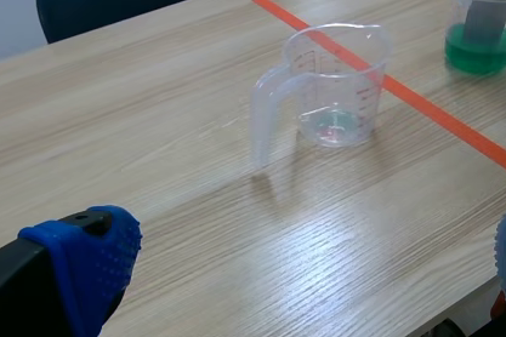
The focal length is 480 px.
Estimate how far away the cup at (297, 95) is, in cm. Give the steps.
True size ≈ 11.2 cm
Endpoints: (251, 95), (380, 95)
Size in pixels = 380 - 251 = 129 px
Distance = focal length · true size / size in pixels = 480 · 11.2 / 129 = 41.7 cm
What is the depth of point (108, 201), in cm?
42.1
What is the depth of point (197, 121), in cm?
49.3
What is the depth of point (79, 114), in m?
0.521
